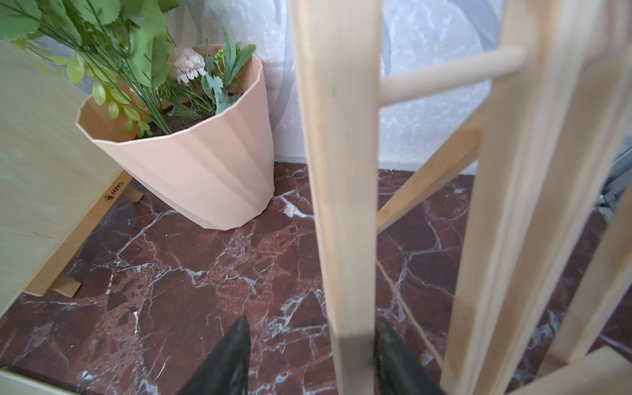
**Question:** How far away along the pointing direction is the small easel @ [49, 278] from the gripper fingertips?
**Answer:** approx. 0.141m

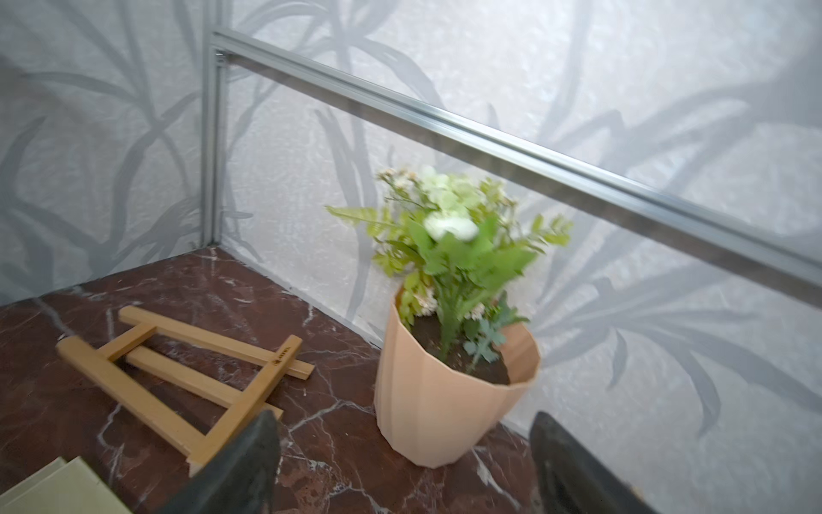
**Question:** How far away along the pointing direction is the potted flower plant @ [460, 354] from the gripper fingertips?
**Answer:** approx. 0.234m

